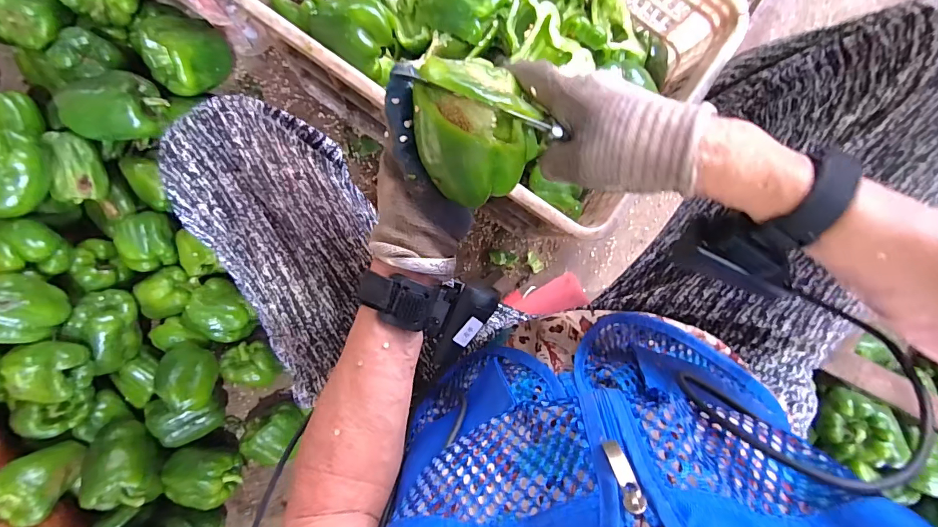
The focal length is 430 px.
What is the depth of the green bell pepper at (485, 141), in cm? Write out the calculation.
Edge pixels: (474, 58), (474, 208)
Actual span ≈ 10.1 cm
Span in pixels = 208 − 58 = 150 px
Depth = focal length × actual span ÷ span in pixels = 430 × 10.1 ÷ 150 = 29.0 cm
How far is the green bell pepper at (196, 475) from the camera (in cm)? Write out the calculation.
Edge pixels: (160, 478), (242, 478)
Actual span ≈ 13.1 cm
Span in pixels = 242 − 160 = 82 px
Depth = focal length × actual span ÷ span in pixels = 430 × 13.1 ÷ 82 = 68.7 cm
